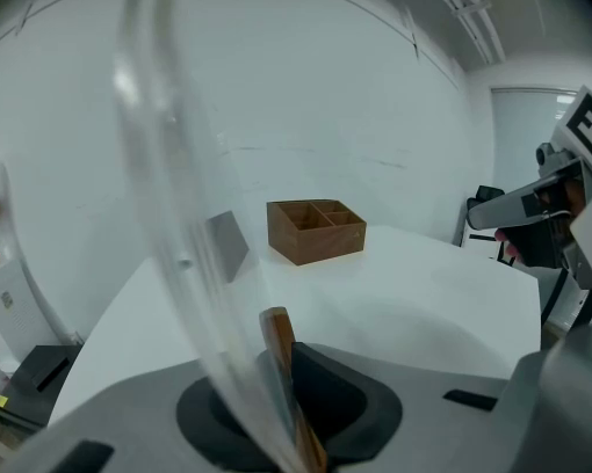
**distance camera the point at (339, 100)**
roughly 74.3 cm

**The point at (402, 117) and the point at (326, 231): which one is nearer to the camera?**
the point at (326, 231)

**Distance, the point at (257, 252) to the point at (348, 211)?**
roughly 25.8 cm

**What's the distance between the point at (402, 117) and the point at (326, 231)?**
roughly 113.2 cm

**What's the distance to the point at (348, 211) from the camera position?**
roughly 45.8 cm

